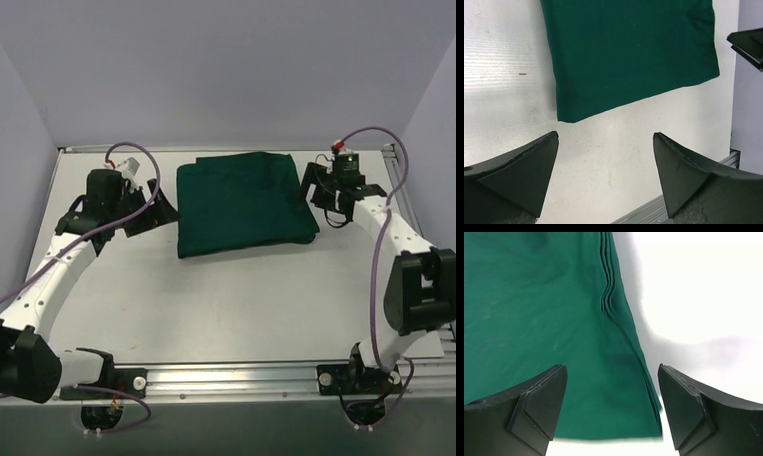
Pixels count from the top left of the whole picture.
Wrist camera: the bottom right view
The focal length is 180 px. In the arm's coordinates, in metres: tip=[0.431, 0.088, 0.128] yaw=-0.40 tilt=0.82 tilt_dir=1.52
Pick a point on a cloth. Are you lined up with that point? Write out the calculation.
Cloth: at (534, 316)
Going straight down, the gripper lands at: (632, 352)
Error right in the image ≈ -0.141 m
Error up in the image ≈ 0.044 m
Image right, in the arm's axes = (cos(yaw), sin(yaw)) = (cos(-0.40), sin(-0.40)) = (0.921, -0.389)
Image up, in the arm's axes = (-sin(yaw), cos(yaw)) = (0.389, 0.921)
Move = error right * image right + error up * image up = -0.141 * (0.921, -0.389) + 0.044 * (0.389, 0.921) = (-0.113, 0.095) m
Target = tip + move = (0.431, 0.088) + (-0.113, 0.095) = (0.318, 0.183) m
Length of the move = sqrt((-0.113)^2 + 0.095^2) = 0.148 m
Lined up (within 0.02 m)? 0.148 >= 0.02, so no
